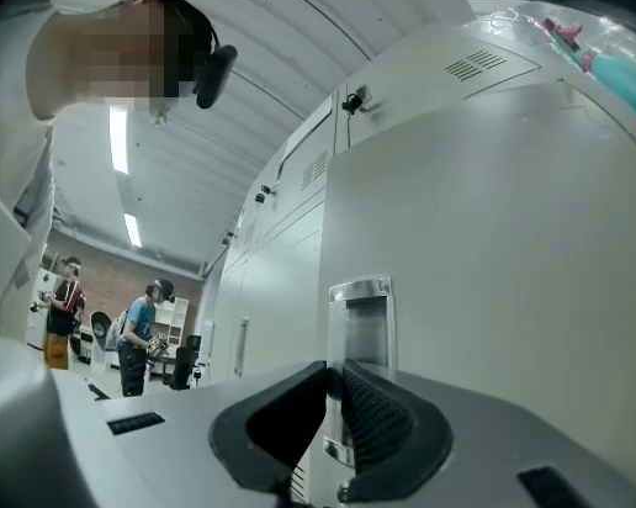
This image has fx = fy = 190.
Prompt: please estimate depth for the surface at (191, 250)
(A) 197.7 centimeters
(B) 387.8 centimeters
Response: (B) 387.8 centimeters

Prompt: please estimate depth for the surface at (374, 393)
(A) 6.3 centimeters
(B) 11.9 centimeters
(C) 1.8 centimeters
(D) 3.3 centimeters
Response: (A) 6.3 centimeters

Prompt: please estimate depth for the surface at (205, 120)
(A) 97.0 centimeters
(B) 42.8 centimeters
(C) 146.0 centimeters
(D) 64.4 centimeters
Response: (C) 146.0 centimeters

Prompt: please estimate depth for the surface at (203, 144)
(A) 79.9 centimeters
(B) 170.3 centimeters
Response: (B) 170.3 centimeters

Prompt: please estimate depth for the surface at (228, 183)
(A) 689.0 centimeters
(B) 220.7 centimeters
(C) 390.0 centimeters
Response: (B) 220.7 centimeters

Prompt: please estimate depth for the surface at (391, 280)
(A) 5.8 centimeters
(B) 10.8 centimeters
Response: (B) 10.8 centimeters

